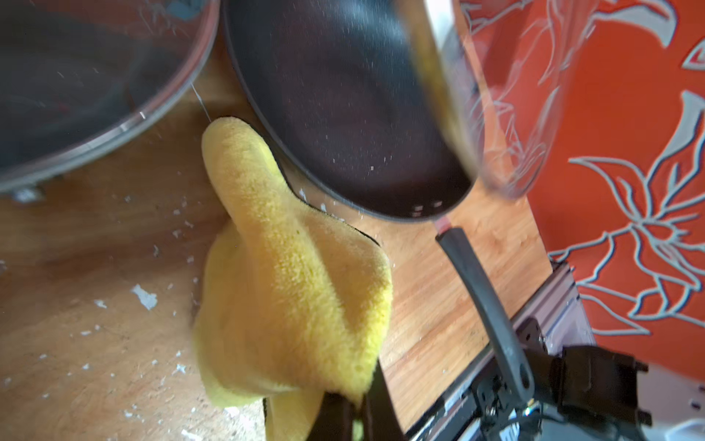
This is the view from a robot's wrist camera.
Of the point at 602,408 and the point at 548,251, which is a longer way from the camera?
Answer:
point at 548,251
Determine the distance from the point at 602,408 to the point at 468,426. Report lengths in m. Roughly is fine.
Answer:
0.15
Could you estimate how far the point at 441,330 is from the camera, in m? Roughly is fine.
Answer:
0.33
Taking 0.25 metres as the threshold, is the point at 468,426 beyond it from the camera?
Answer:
yes
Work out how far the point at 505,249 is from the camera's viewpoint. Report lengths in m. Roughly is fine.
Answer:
0.45
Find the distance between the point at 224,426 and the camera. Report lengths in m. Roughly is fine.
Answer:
0.20
